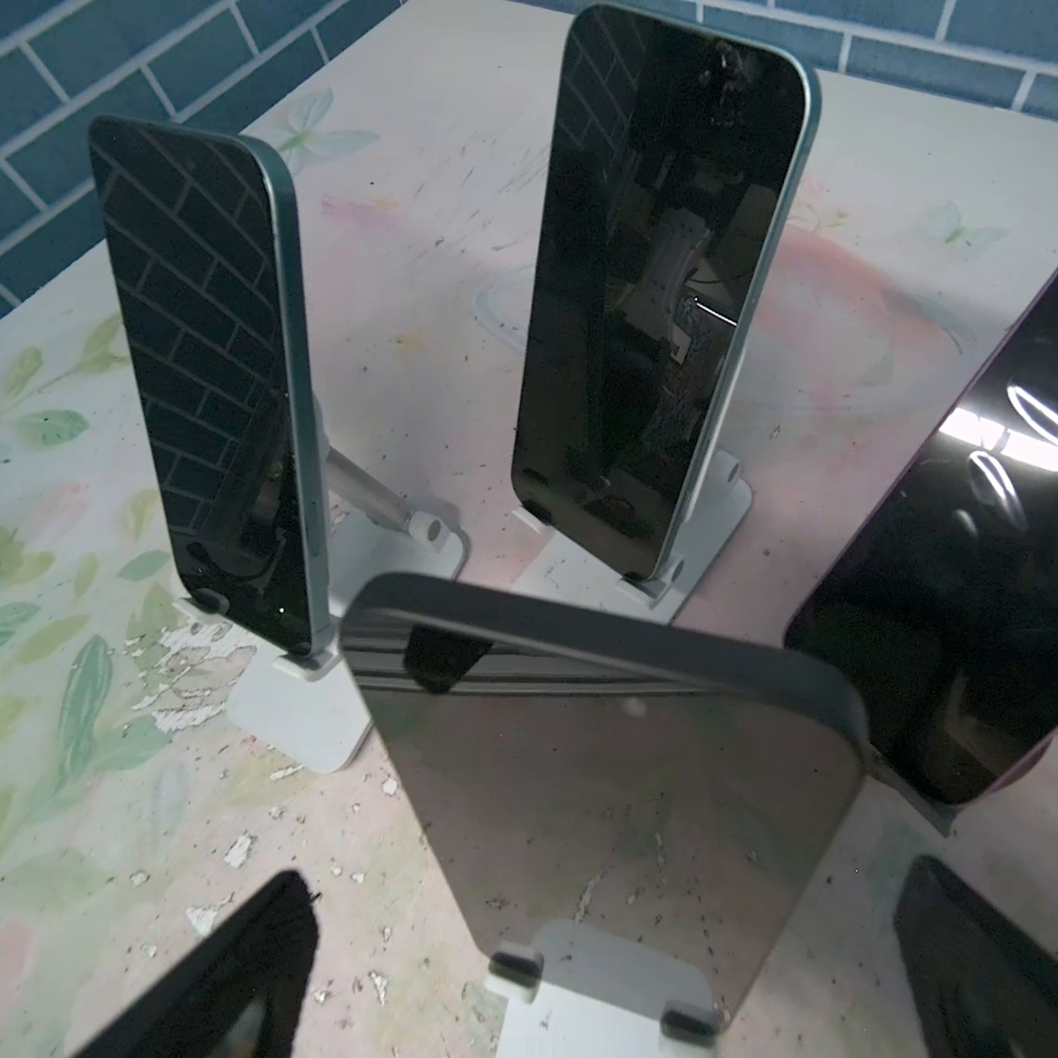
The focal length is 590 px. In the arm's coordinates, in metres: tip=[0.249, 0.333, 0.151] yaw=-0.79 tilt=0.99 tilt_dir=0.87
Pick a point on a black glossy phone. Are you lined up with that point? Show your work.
Black glossy phone: pixel (685, 115)
Where the gripper would land if lowered straight down: (608, 892)
Gap right in the image ~ 0.026 m
Gap up in the image ~ 0.154 m
Image right, in the arm's axes = (cos(yaw), sin(yaw)) = (cos(-0.79), sin(-0.79)) = (0.704, -0.710)
Image up, in the arm's axes = (-sin(yaw), cos(yaw)) = (0.710, 0.704)
Move = gap right * image right + gap up * image up = 0.026 * (0.704, -0.710) + 0.154 * (0.710, 0.704) = (0.128, 0.090) m
Goal = tip + move = (0.249, 0.333) + (0.128, 0.090) = (0.377, 0.423) m
Distance to move = sqrt(0.128**2 + 0.090**2) = 0.156 m
Lined up (within 0.02 m)? 0.156 >= 0.02, so no
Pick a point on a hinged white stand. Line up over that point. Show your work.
Hinged white stand: pixel (568, 575)
Where the gripper would land if lowered straight down: (608, 892)
Gap right in the image ~ -0.029 m
Gap up in the image ~ 0.123 m
Image right, in the arm's axes = (cos(yaw), sin(yaw)) = (cos(-0.79), sin(-0.79)) = (0.704, -0.710)
Image up, in the arm's axes = (-sin(yaw), cos(yaw)) = (0.710, 0.704)
Move = gap right * image right + gap up * image up = -0.029 * (0.704, -0.710) + 0.123 * (0.710, 0.704) = (0.067, 0.107) m
Goal = tip + move = (0.249, 0.333) + (0.067, 0.107) = (0.316, 0.440) m
Distance to move = sqrt(0.067**2 + 0.107**2) = 0.126 m
Lined up before the move (within 0.02 m)? 0.126 >= 0.02, so no
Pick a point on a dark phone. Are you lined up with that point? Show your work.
Dark phone: pixel (197, 192)
Where the gripper would land if lowered straight down: (608, 892)
Gap right in the image ~ -0.100 m
Gap up in the image ~ 0.147 m
Image right, in the arm's axes = (cos(yaw), sin(yaw)) = (cos(-0.79), sin(-0.79)) = (0.704, -0.710)
Image up, in the arm's axes = (-sin(yaw), cos(yaw)) = (0.710, 0.704)
Move = gap right * image right + gap up * image up = -0.100 * (0.704, -0.710) + 0.147 * (0.710, 0.704) = (0.034, 0.174) m
Goal = tip + move = (0.249, 0.333) + (0.034, 0.174) = (0.283, 0.507) m
Distance to move = sqrt(0.034**2 + 0.174**2) = 0.177 m
Lined up (within 0.02 m)? 0.177 >= 0.02, so no
